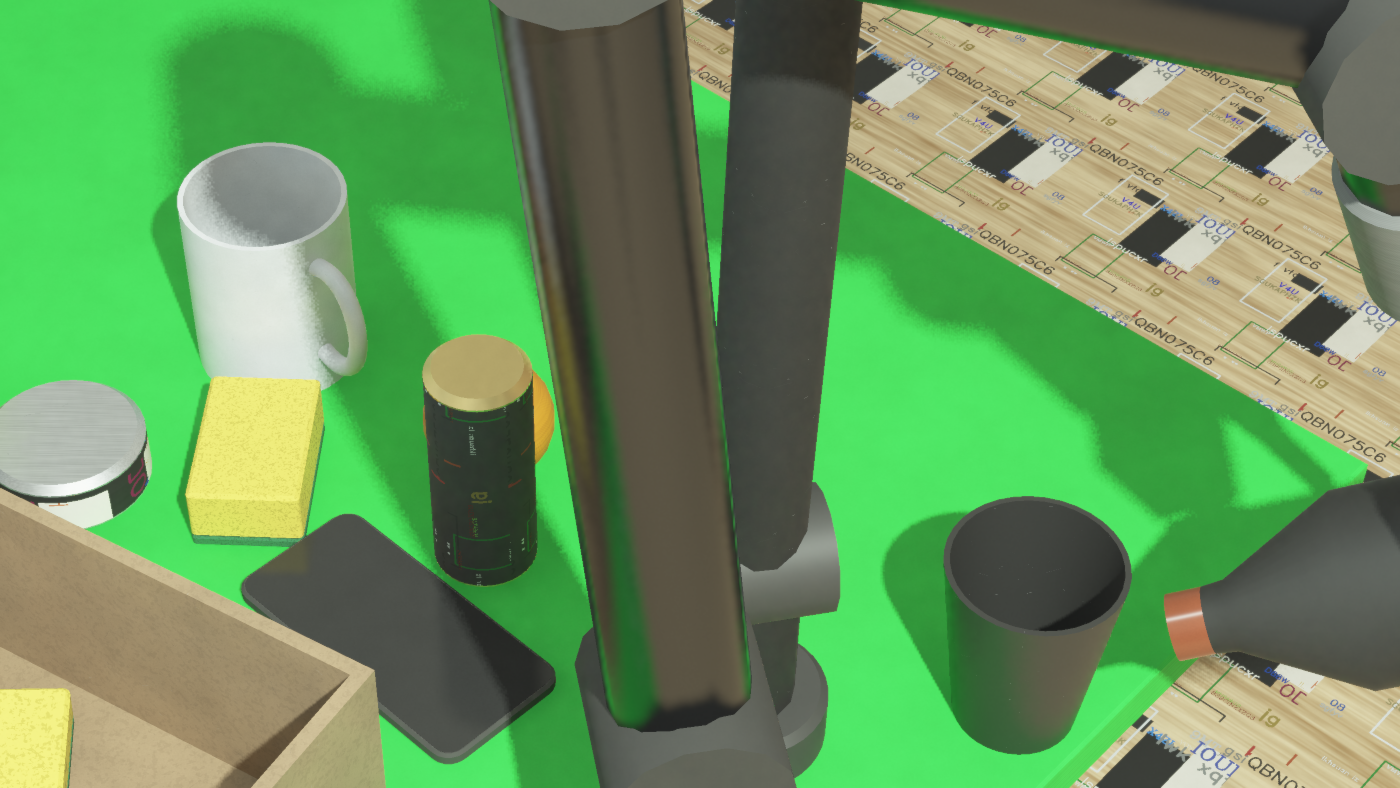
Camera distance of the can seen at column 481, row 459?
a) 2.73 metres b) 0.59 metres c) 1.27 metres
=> c
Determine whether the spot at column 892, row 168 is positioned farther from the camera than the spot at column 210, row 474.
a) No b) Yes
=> b
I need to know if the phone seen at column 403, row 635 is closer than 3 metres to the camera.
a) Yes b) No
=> a
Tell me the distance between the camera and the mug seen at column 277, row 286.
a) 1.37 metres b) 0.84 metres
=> a
